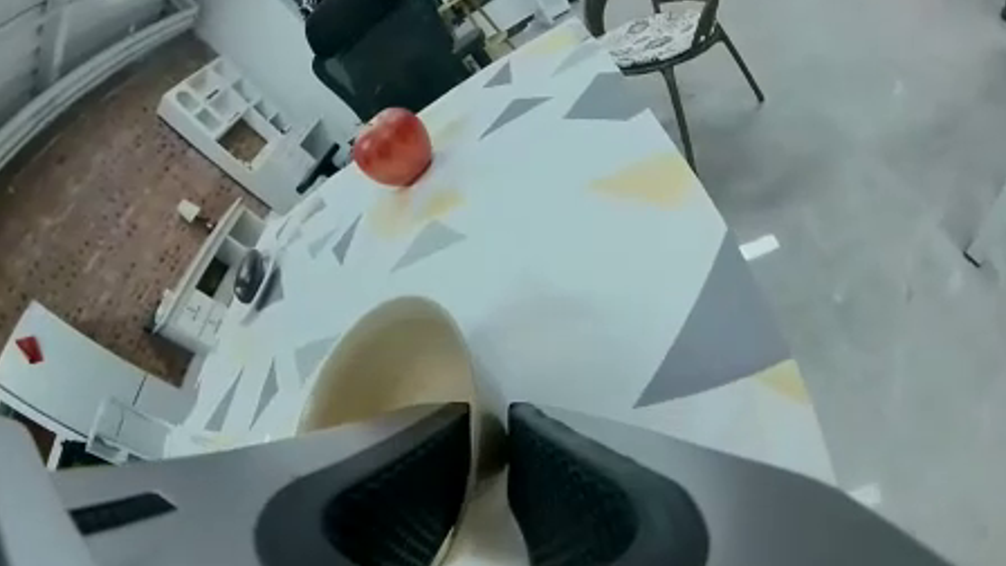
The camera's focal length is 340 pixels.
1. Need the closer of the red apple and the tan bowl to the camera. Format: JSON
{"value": "tan bowl"}
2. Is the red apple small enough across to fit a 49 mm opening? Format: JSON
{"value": false}
